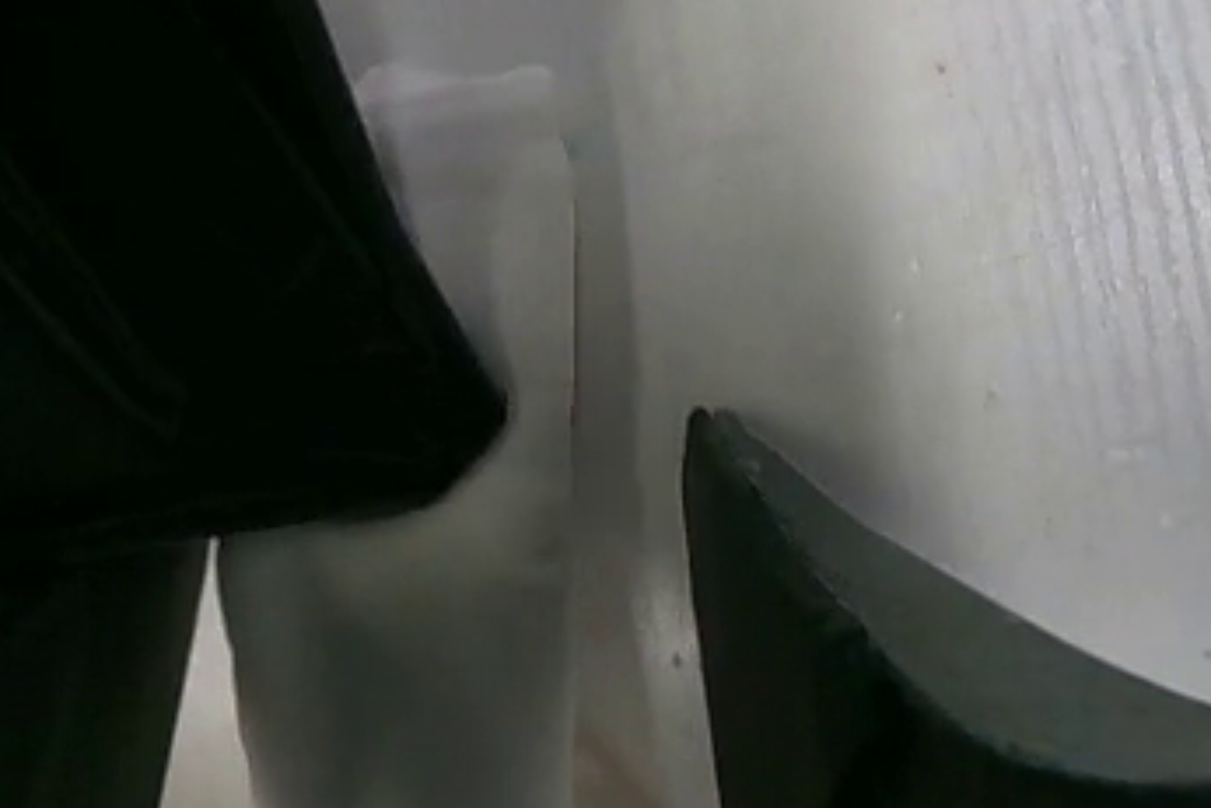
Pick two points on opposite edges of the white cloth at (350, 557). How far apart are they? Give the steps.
Actual size ~ 3.6 cm
Opposite edges: (221, 560), (567, 552)
Apparent size = sqrt((567 - 221)**2 + (560 - 552)**2) = 346 px
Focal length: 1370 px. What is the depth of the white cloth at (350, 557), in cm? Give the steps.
Depth = focal length * actual size / apparent size = 1370 * 3.6 / 346 = 14.3 cm
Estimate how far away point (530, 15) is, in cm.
14.7
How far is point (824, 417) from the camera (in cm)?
14.9
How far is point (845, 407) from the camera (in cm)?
14.8
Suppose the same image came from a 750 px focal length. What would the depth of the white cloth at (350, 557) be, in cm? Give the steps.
Depth = focal length * actual size / apparent size = 750 * 3.6 / 346 = 7.8 cm
